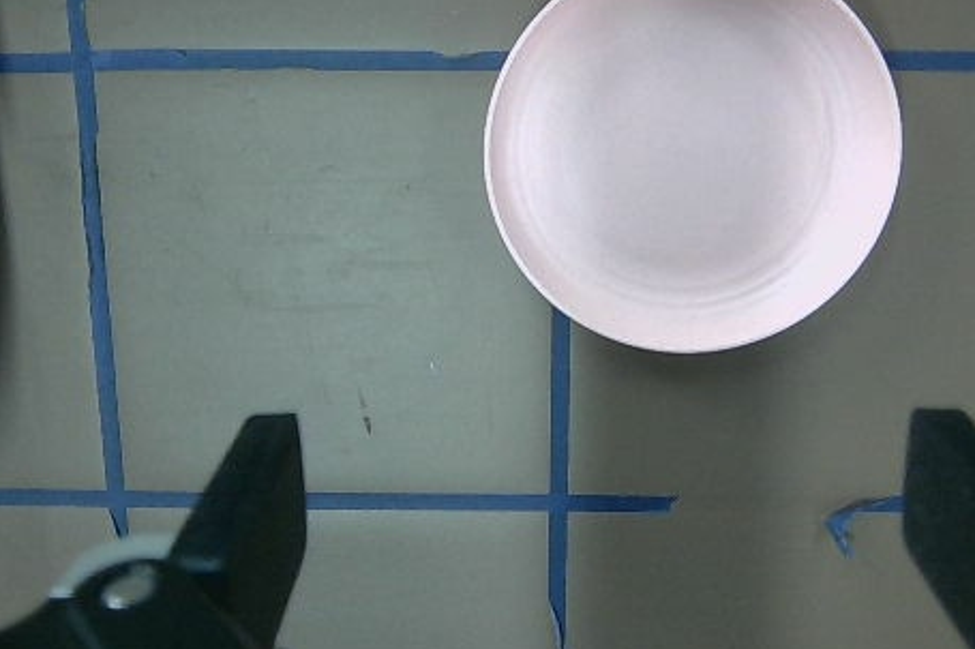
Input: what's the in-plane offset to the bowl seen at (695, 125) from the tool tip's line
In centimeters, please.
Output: right: 6.2 / up: 0.4
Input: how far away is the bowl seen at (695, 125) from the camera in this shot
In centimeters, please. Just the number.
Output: 49.0
